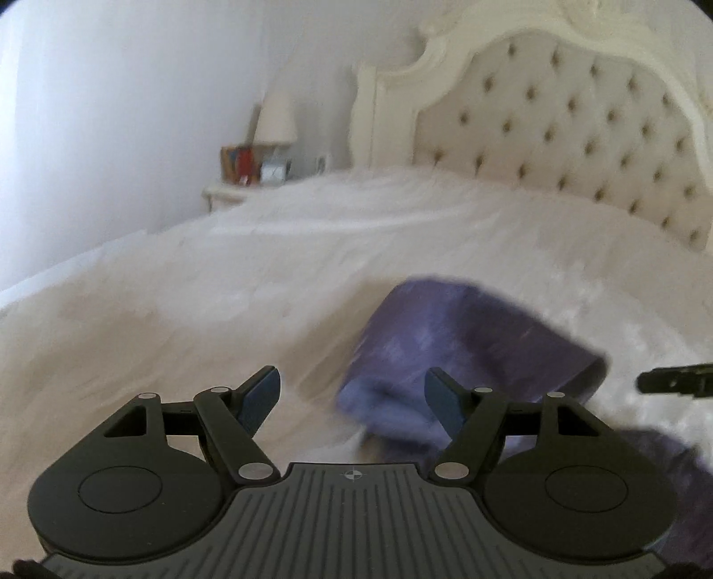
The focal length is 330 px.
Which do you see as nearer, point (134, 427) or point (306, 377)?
point (134, 427)

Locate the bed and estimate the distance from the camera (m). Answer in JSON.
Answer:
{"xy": [223, 285], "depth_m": 0.407}

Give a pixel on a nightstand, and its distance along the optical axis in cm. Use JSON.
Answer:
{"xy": [227, 194], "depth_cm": 114.9}

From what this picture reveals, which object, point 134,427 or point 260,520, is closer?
point 260,520

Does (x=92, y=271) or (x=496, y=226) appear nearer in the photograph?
(x=92, y=271)

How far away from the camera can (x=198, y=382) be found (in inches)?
10.41

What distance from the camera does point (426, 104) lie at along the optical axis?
1.02m

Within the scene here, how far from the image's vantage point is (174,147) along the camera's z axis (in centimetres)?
100.7

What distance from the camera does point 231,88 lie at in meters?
1.11

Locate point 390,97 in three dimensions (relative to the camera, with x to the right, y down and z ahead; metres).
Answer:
(0.138, -0.760, 1.071)

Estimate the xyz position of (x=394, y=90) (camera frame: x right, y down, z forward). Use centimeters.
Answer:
(15.2, -78.4, 105.0)

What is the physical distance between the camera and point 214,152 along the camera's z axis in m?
1.17

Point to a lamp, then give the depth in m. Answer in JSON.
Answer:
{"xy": [276, 120], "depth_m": 1.207}

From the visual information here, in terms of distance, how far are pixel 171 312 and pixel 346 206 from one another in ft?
1.59

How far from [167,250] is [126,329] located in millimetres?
222

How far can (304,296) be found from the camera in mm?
406

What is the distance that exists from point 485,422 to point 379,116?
4.209 feet

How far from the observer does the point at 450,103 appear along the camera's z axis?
97.8 centimetres

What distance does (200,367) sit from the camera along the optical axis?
280mm

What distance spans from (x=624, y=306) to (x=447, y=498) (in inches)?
23.71
